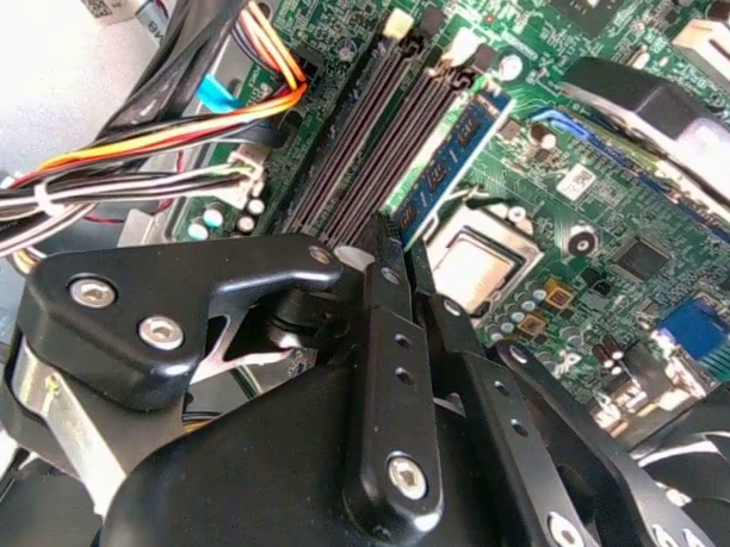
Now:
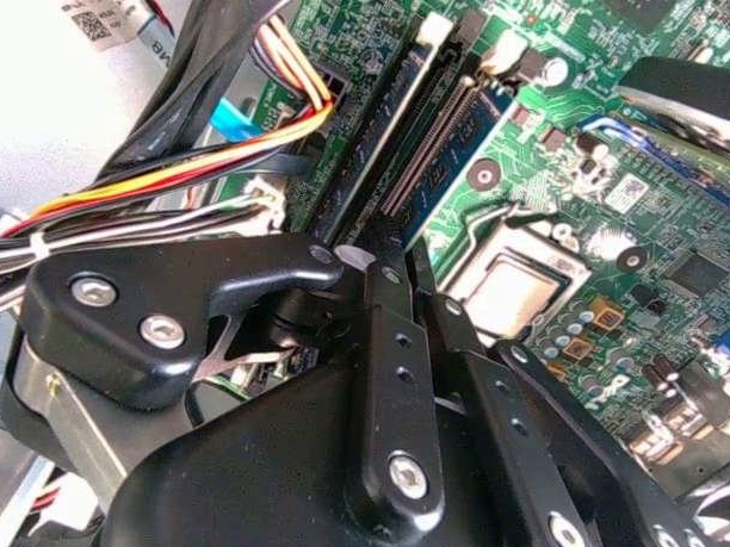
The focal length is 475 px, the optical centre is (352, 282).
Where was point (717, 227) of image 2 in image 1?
[658, 217]
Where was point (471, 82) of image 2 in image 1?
[434, 73]
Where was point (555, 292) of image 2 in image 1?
[511, 271]
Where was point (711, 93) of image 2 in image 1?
[621, 88]
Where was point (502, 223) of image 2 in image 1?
[463, 204]
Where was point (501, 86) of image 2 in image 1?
[459, 77]
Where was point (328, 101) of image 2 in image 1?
[303, 83]
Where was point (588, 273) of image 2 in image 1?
[541, 254]
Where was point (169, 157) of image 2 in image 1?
[161, 123]
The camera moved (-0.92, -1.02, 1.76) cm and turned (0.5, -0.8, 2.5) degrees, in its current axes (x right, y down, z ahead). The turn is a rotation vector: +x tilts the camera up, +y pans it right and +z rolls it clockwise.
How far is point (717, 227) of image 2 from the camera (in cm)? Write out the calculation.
Match in image 1: (658, 217)
Lens distortion: small
With the camera's turn undone = (658, 217) rotated by (-0.5, 0.8, -2.5) degrees = (664, 207)
Shift in x = 664 − 717 = -53 px
Pixels from centre = 664 − 352 = 312 px
Depth = (focal length × move right − pixels from centre × move ahead) / shift = (475 × (-0.92) − 312 × 1.76) / (-53) = (-437 − 549.12) / (-53) = -986.12 / (-53) = 18.6 cm
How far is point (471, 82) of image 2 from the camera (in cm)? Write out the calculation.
Match in image 1: (434, 73)
Lens distortion: small
With the camera's turn undone = (434, 73) rotated by (-0.5, 0.8, -2.5) degrees = (431, 74)
Shift in x = 431 − 471 = -40 px
Pixels from centre = 431 − 352 = 79 px
Depth = (focal length × move right − pixels from centre × move ahead) / shift = (475 × (-0.92) − 79 × 1.76) / (-40) = (-437 − 139.04) / (-40) = -576.04 / (-40) = 14.4 cm
